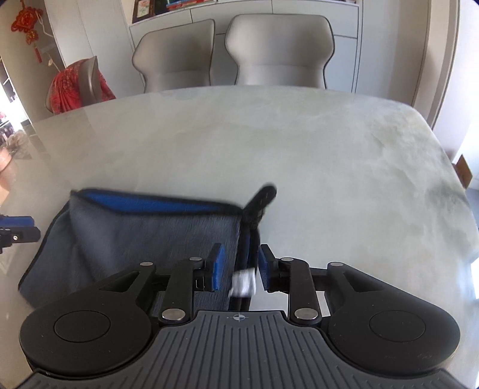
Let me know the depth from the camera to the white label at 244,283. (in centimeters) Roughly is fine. 17 centimeters
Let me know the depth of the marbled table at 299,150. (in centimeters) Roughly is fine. 29 centimeters
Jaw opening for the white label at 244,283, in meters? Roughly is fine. 0.02 meters
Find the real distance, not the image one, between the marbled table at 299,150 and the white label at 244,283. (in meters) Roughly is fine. 0.19 meters
